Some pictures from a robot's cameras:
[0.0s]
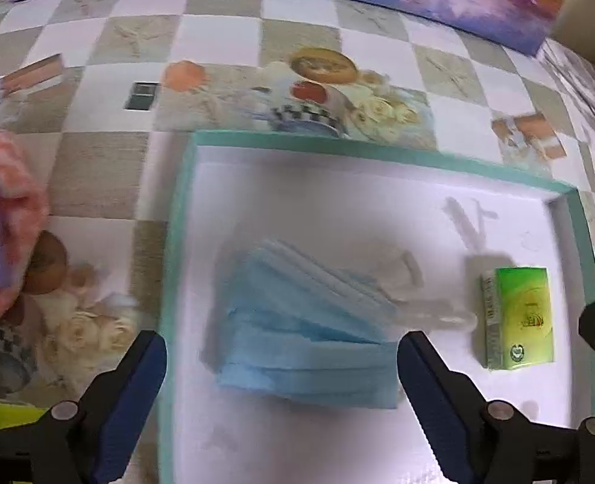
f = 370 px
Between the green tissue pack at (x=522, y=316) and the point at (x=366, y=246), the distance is 10.8 cm.
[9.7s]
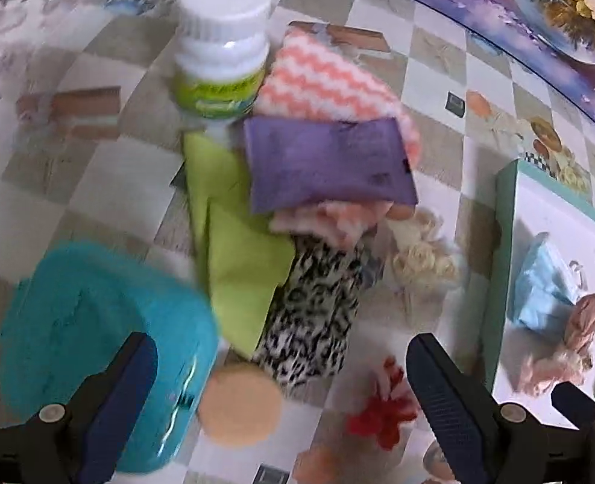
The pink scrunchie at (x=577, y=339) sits 21.4 cm from the camera.
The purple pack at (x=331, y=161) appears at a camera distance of 21.6 cm.
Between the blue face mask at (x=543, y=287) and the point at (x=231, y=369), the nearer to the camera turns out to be the point at (x=231, y=369).
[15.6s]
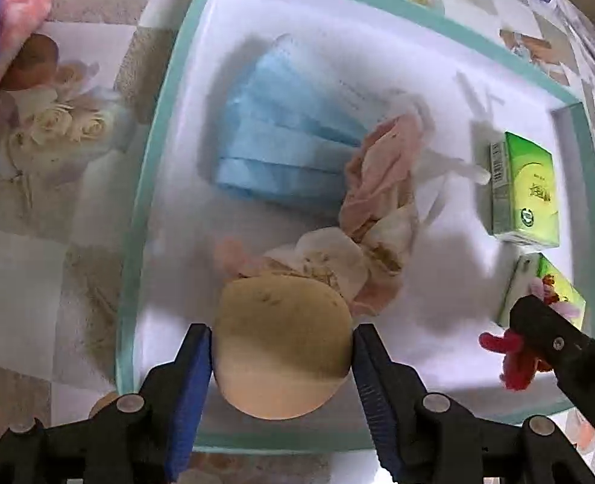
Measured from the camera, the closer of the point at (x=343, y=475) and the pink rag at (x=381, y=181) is the pink rag at (x=381, y=181).
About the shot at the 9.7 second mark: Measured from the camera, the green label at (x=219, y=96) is 20.4 cm away.
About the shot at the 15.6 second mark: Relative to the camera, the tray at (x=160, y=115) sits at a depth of 13.1 cm.
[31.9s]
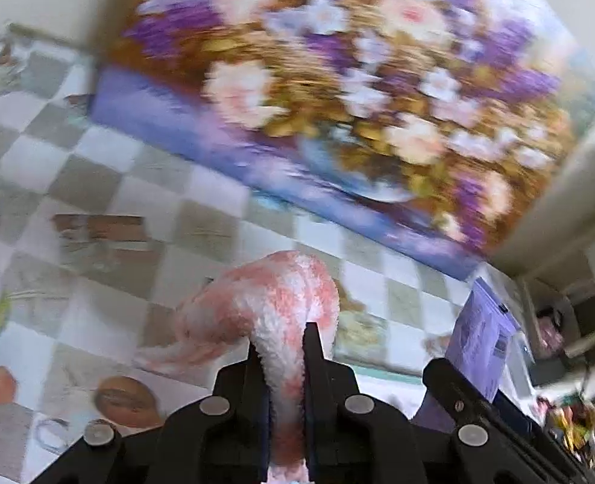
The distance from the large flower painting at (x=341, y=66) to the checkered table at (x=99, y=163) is 26.7 cm.
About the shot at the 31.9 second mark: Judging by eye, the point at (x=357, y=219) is 46.4 cm from the camera.
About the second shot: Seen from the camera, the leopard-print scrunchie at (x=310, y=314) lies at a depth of 19.1 cm.
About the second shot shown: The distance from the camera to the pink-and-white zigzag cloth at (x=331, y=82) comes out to 22.3 cm.
